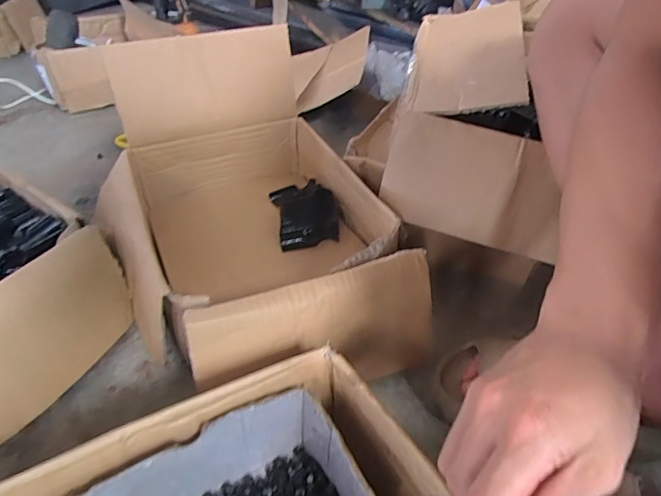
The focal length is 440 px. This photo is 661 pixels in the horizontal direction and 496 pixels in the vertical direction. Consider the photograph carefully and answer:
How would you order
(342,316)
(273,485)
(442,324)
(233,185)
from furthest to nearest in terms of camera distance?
(233,185)
(442,324)
(342,316)
(273,485)

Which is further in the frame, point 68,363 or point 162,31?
point 162,31

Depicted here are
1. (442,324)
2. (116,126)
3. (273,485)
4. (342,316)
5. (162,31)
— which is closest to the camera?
(273,485)

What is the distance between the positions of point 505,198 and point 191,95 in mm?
458

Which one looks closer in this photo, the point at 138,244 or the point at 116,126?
the point at 138,244

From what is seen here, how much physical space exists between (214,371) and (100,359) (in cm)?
19.2

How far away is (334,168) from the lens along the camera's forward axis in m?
0.64

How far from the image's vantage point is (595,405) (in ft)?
0.73

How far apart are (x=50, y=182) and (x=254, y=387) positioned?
0.67 metres

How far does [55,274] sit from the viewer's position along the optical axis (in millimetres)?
469

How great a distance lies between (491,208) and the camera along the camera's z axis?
553mm

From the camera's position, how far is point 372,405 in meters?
0.34

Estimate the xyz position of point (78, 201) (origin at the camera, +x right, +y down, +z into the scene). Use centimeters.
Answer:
(-44.6, -8.2, 77.9)

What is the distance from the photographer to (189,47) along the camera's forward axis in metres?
0.61

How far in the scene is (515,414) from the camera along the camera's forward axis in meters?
0.22

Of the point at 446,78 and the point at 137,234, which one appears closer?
the point at 137,234

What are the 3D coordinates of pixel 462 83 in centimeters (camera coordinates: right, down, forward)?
(17.2, -21.5, 58.4)

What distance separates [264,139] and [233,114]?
64mm

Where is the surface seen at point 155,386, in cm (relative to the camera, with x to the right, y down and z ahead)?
(-19.9, 15.8, 50.0)

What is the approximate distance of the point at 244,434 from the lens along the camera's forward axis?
0.37m

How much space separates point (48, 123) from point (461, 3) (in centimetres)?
98.5

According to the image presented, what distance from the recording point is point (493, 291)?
0.63 metres

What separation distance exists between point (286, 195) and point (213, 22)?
1.35m
